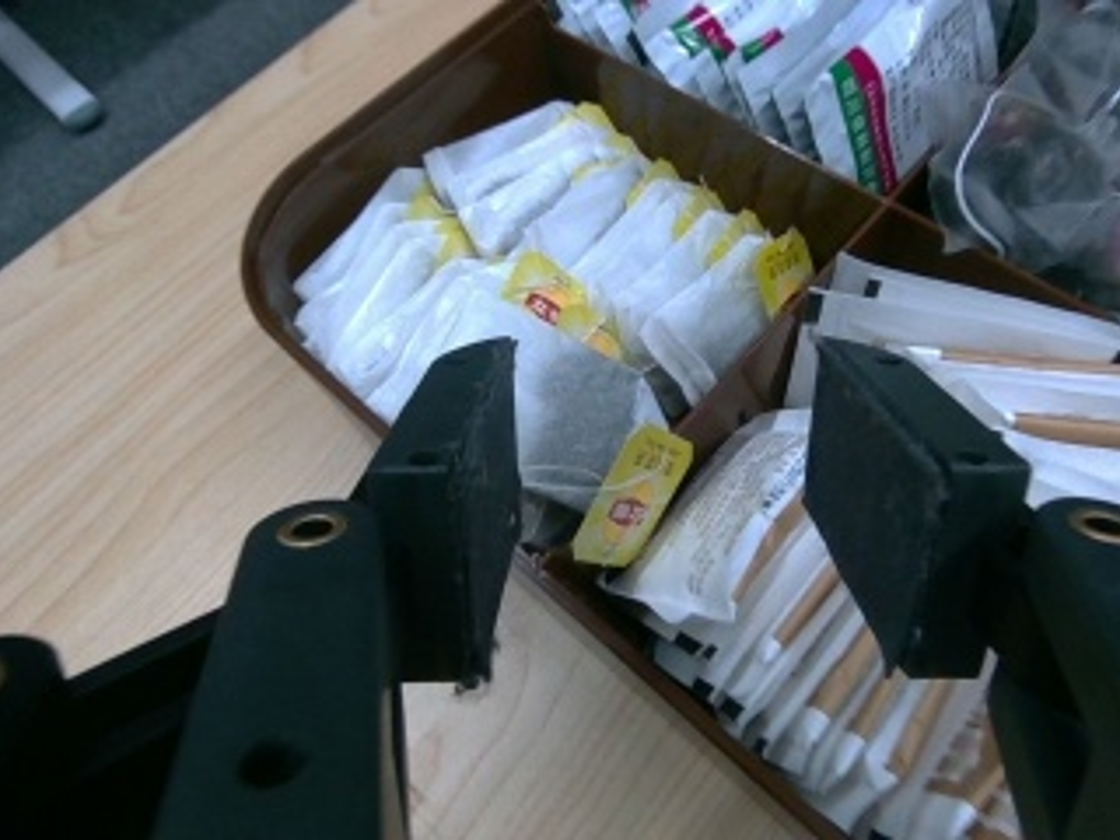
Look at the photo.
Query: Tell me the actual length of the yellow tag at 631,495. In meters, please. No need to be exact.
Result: about 0.03 m
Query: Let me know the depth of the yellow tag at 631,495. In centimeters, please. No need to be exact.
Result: about 17 cm
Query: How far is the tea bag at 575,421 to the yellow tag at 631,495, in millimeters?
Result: about 24 mm
